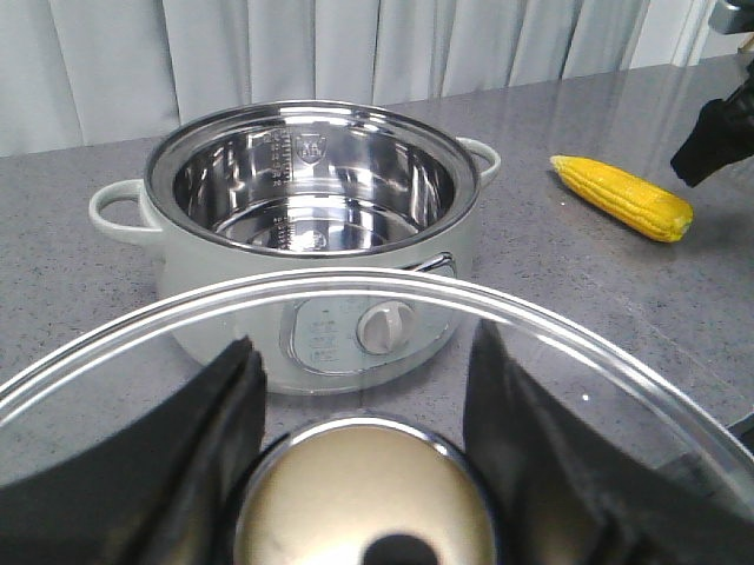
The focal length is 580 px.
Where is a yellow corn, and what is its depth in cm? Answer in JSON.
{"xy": [645, 206], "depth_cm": 59.4}
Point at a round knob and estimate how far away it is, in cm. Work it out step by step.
Location: (385, 324)
Edges: (359, 340), (414, 313)
Apparent size = sqrt((414 - 359)^2 + (340 - 313)^2) = 61 px
Physical size: about 3.9 cm
Depth = focal length * physical size / apparent size = 580 * 3.9 / 61 = 37.1 cm
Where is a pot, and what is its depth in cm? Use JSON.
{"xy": [260, 188], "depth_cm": 51.3}
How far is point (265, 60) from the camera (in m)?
0.761
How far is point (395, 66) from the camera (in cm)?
86.4
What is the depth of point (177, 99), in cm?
73.2
